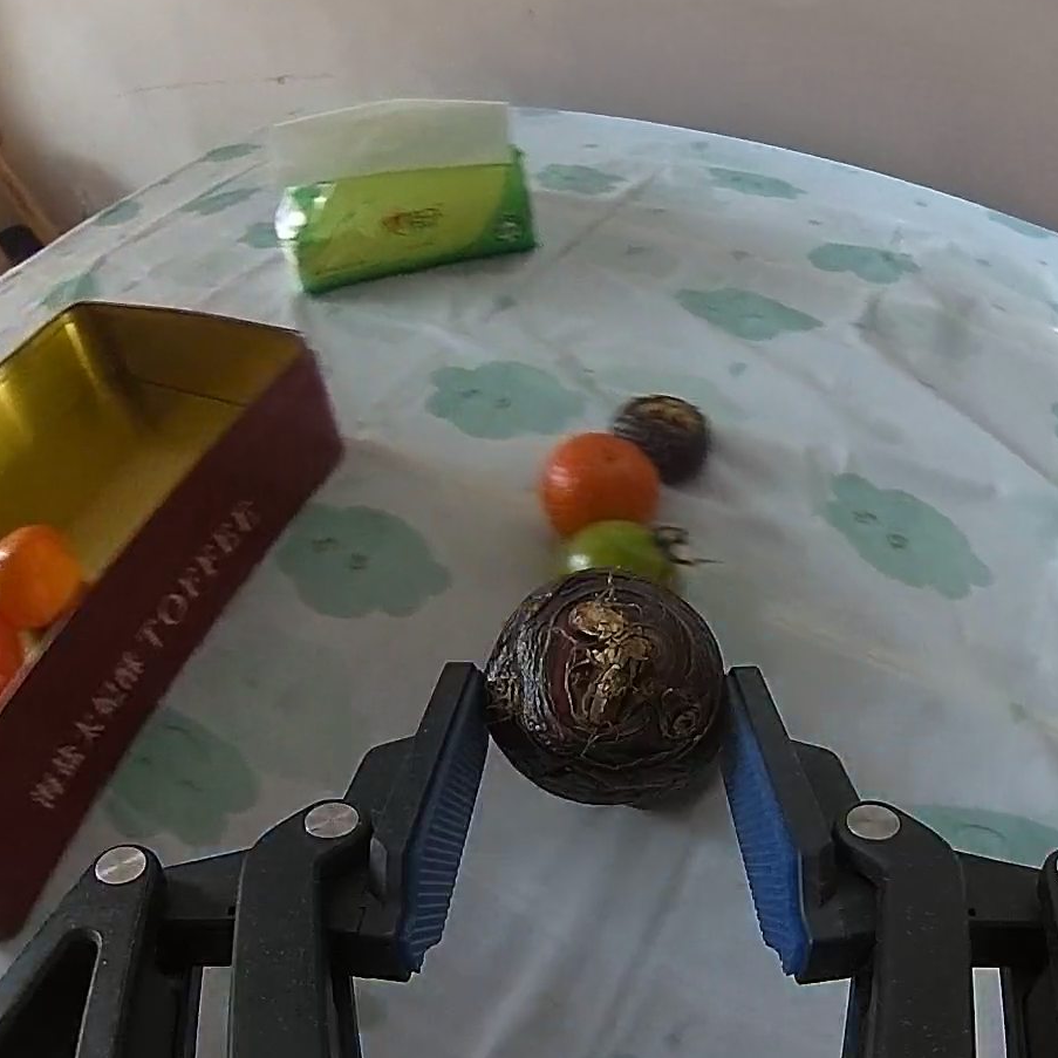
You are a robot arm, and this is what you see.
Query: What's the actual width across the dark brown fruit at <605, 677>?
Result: 1.5 inches
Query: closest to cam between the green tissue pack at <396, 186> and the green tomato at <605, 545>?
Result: the green tomato
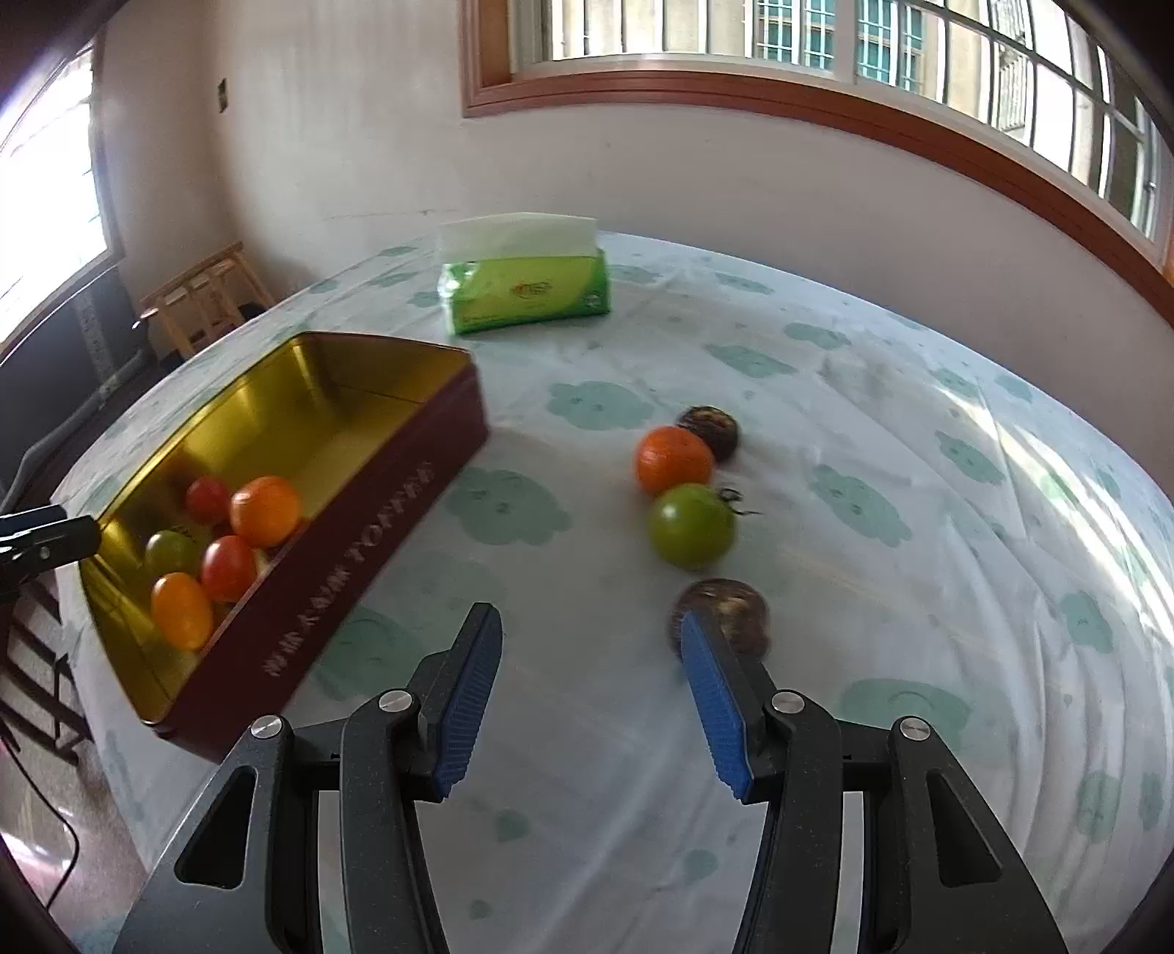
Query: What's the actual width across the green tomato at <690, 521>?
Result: 1.3 inches
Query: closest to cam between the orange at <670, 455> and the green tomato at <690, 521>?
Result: the green tomato
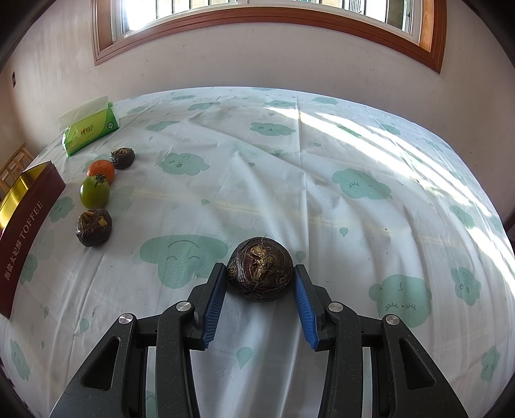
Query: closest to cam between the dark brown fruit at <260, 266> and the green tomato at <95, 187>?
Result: the dark brown fruit
